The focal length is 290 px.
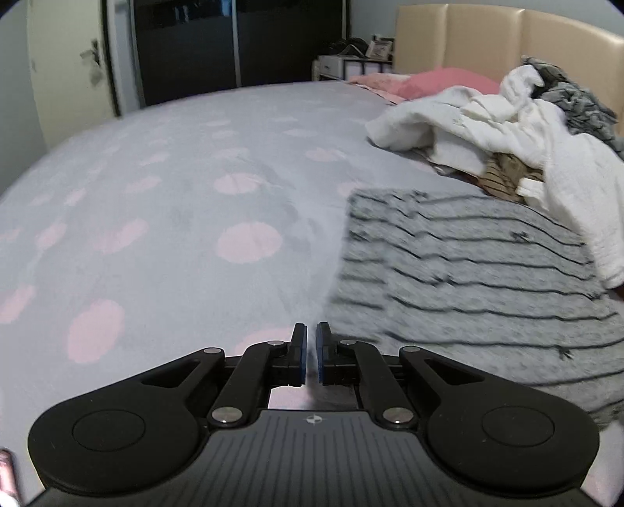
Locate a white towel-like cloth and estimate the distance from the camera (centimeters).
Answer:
[507,117], 34.9 centimeters

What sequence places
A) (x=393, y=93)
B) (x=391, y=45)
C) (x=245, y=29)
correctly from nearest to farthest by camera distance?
(x=393, y=93) < (x=391, y=45) < (x=245, y=29)

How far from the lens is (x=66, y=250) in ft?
0.98

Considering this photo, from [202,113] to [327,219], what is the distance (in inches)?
31.60

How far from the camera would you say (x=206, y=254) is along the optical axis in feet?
0.94

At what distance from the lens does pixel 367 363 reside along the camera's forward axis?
0.292 feet

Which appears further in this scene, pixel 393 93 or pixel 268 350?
pixel 393 93

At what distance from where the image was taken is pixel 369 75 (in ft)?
3.79

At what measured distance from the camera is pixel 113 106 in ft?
5.21

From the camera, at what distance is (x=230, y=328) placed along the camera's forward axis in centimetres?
22.1

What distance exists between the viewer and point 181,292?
24.9 cm

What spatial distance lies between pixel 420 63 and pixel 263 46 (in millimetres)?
1283

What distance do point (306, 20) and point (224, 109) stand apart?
1.67m

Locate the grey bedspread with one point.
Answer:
(176,195)

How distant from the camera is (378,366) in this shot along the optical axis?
3.40 inches

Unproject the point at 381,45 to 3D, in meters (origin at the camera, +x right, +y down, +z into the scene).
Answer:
(0.447, -1.433, 1.495)

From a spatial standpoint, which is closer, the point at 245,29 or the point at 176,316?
the point at 176,316

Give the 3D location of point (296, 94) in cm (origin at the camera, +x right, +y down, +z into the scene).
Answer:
(-7.2, -68.0, 104.2)

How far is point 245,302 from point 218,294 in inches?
1.08
